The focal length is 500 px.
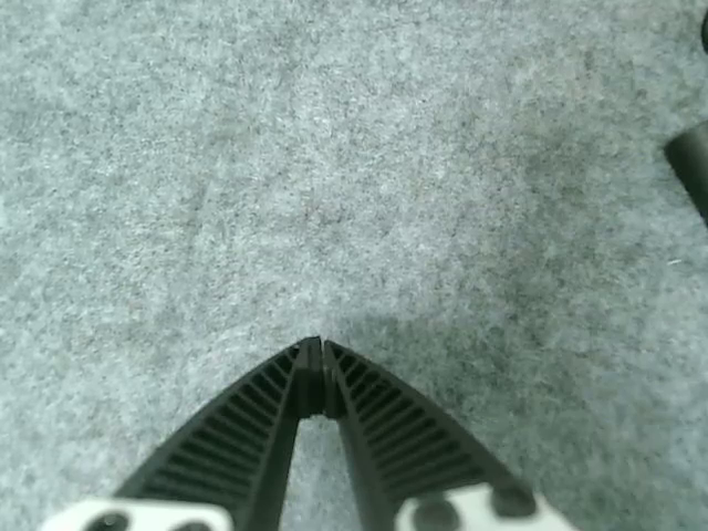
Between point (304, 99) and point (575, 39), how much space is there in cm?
9.1

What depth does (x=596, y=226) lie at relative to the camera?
152 millimetres

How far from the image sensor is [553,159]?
157 mm

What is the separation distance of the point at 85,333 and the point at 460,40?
0.495 feet

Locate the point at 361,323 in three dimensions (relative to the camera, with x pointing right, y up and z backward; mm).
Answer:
(3, -17, -149)

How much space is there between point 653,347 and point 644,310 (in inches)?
0.43

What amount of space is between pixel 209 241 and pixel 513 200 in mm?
95

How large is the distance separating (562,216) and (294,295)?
8.5 centimetres

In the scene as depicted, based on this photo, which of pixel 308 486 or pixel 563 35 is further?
pixel 563 35

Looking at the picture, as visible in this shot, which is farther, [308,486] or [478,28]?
[478,28]

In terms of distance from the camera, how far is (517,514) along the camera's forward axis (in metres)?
0.069

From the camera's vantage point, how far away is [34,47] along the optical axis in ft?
0.561

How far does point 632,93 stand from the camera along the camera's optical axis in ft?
0.525

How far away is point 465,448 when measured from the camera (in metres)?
0.084

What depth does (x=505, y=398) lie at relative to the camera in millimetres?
144

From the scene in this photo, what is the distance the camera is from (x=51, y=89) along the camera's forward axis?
16.8 cm

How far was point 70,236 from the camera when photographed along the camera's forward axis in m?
0.158

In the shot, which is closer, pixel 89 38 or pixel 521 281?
pixel 521 281

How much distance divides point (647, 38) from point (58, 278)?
0.204 meters

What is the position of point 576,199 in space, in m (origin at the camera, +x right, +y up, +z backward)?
(0.069, 0.020, -0.154)

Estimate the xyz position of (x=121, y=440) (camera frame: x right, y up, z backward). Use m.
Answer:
(-0.067, -0.051, -0.145)
